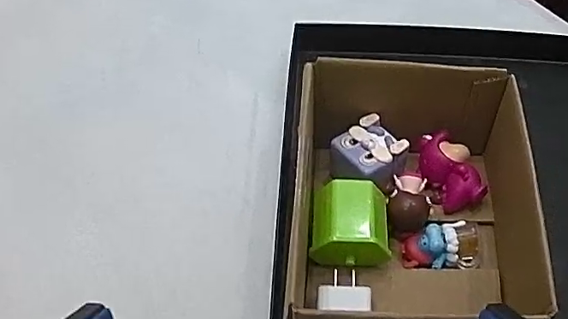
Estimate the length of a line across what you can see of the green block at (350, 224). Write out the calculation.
True span ~ 6.0 cm
Endpoints: (350, 180), (350, 268)
Span in the image = 268 - 180 = 88 px
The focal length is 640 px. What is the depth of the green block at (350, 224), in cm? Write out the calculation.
Depth = focal length * true span / span in the image = 640 * 6.0 / 88 = 43.6 cm
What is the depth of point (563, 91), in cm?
56.3
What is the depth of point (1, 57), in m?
0.604
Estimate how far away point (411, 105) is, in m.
0.470
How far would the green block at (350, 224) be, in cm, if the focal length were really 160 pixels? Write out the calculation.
Depth = focal length * true span / span in the image = 160 * 6.0 / 88 = 10.9 cm
